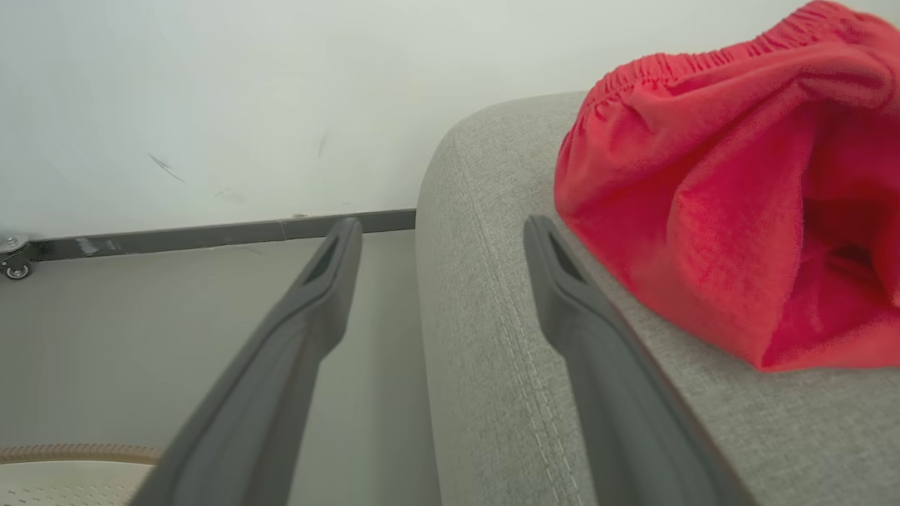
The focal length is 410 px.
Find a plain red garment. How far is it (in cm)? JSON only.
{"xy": [754, 160], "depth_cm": 13.3}
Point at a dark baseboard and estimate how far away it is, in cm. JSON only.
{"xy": [182, 239], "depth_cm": 80.6}
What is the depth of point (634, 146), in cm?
16.3
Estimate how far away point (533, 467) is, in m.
0.171
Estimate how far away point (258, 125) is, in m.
0.676
